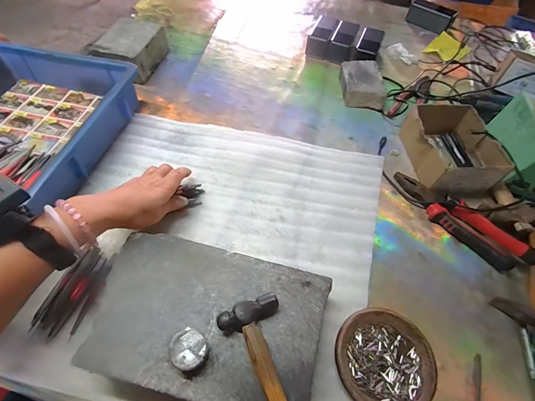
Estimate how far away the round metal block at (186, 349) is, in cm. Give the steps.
Edges: (188, 326), (188, 372)
Physical size ~ 4.4 cm
Size in pixels = 372 - 326 = 46 px
Focal length ~ 290 px
Distance from the camera = focal length * physical size / size in pixels = 290 * 4.4 / 46 = 27.7 cm
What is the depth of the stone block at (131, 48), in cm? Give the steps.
Edges: (108, 28), (162, 61)
Physical size ~ 13.5 cm
Size in pixels = sqrt((162 - 108)**2 + (61 - 28)**2) = 63 px
Distance from the camera = focal length * physical size / size in pixels = 290 * 13.5 / 63 = 62.1 cm
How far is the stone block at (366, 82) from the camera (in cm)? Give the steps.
Edges: (363, 60), (363, 108)
Physical size ~ 10.7 cm
Size in pixels = 108 - 60 = 48 px
Distance from the camera = focal length * physical size / size in pixels = 290 * 10.7 / 48 = 64.6 cm
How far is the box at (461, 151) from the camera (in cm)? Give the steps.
Edges: (405, 150), (505, 151)
Physical size ~ 18.1 cm
Size in pixels = sqrt((505 - 405)**2 + (151 - 150)**2) = 100 px
Distance from the camera = focal length * physical size / size in pixels = 290 * 18.1 / 100 = 52.5 cm
